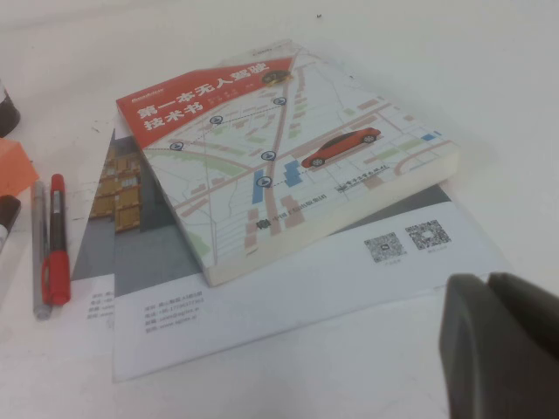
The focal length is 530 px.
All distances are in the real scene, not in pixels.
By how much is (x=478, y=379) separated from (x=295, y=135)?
0.305 m

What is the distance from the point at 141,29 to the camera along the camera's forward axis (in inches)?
25.49

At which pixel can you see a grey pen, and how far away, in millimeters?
[40,254], 354 millimeters

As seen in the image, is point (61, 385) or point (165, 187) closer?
point (61, 385)

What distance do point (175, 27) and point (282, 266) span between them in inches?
16.93

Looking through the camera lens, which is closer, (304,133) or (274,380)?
(274,380)

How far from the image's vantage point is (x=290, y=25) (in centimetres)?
57.7

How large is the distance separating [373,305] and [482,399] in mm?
203

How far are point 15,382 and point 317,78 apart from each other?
0.303 metres

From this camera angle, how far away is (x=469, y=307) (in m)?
0.098

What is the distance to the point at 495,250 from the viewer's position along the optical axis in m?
0.292

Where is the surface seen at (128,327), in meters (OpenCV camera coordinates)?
(-0.080, 0.063, 0.295)

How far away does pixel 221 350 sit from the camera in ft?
0.893

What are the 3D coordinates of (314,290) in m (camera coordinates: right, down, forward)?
(0.023, 0.041, 0.291)

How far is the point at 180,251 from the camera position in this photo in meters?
0.332

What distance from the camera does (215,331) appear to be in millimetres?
282

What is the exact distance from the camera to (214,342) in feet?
0.907

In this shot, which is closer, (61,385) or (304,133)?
(61,385)
